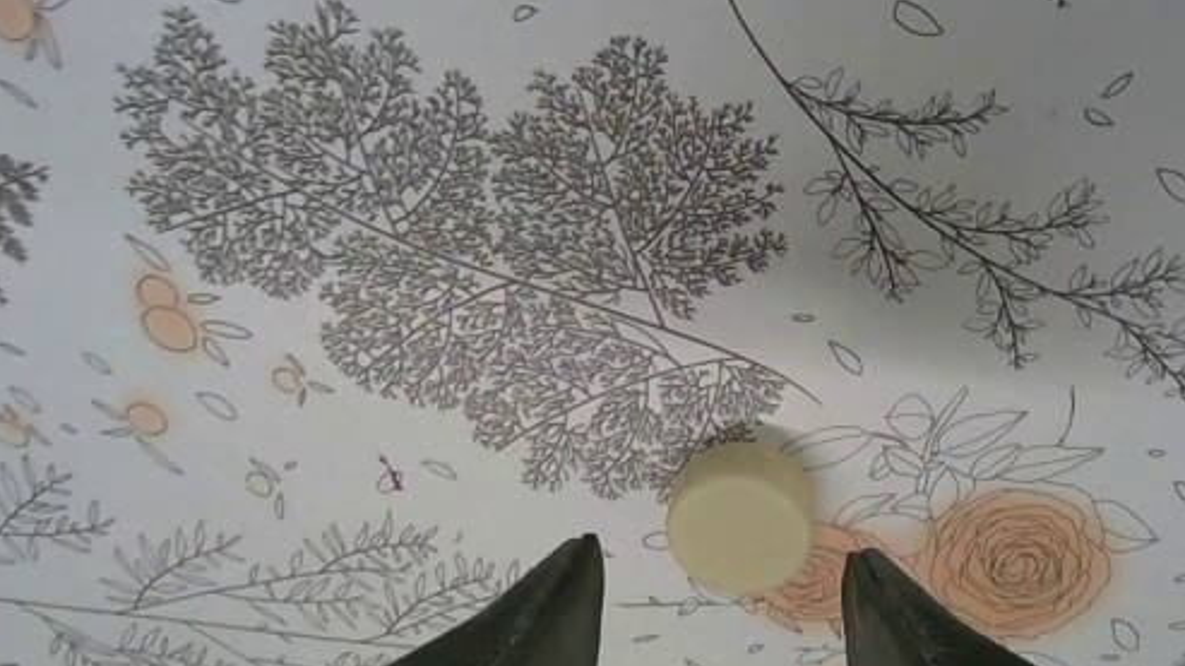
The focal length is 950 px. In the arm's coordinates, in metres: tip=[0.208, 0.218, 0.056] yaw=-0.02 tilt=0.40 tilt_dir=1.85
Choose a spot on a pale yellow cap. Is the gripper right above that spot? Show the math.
Pale yellow cap: at (739, 518)
Where the gripper would land: (749, 436)
Error right in the image ≈ -0.001 m
Error up in the image ≈ -0.013 m
Image right, in the arm's axes = (cos(yaw), sin(yaw)) = (cos(-0.02), sin(-0.02)) = (1.000, -0.020)
Image up, in the arm's axes = (-sin(yaw), cos(yaw)) = (0.020, 1.000)
Move = error right × image right + error up × image up = -0.001 × (1.000, -0.020) + (-0.013) × (0.020, 1.000) = (-0.001, -0.013) m
New position = tip + move = (0.208, 0.218) + (-0.001, -0.013) = (0.207, 0.205) m
Length of the move = √((-0.001)² + (-0.013)²) = 0.013 m
Lined up (within 0.02 m)? 0.013 < 0.02, so yes
